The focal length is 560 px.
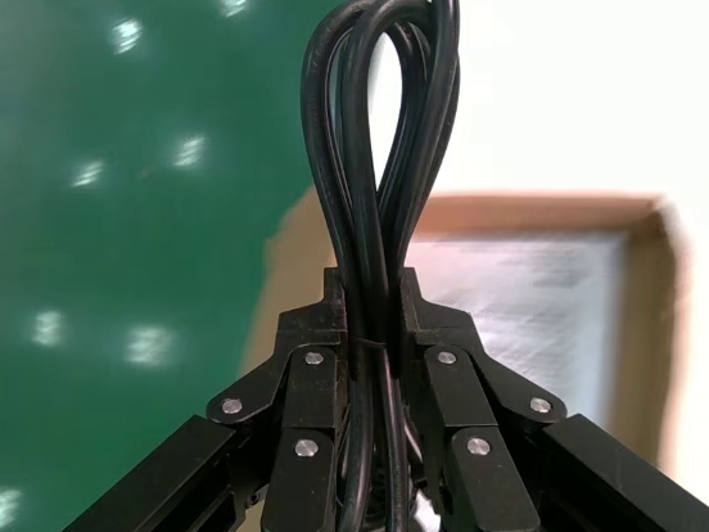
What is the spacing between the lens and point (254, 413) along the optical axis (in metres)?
0.103

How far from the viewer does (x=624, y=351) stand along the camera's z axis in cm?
28.9

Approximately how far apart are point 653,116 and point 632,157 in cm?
2.5

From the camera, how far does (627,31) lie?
1.080 ft

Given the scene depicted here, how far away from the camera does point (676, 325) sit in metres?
0.278

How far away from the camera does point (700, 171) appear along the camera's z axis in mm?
293

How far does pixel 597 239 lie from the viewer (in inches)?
12.16

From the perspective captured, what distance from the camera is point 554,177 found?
332 millimetres

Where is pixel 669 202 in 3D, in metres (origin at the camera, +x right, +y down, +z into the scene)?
(0.166, -0.033, 0.297)

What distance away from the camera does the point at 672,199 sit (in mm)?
297

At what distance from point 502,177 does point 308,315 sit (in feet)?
0.797

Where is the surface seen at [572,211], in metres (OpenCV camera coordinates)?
(0.121, -0.030, 0.314)

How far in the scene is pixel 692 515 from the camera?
0.262 feet

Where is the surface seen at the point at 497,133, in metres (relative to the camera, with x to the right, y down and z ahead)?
(0.091, -0.085, 0.360)
